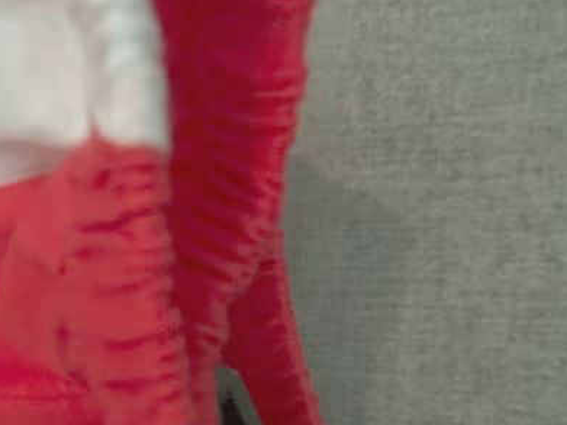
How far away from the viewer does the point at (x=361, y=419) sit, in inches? ~4.7 inches
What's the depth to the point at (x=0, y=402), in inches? ~4.9 inches
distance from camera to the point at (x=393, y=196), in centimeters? ~13.4 centimeters
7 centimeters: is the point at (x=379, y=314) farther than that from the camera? Yep
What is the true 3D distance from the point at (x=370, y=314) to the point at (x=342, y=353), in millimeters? ~8 millimeters
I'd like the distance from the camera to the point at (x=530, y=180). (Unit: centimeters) ~13.1 centimeters
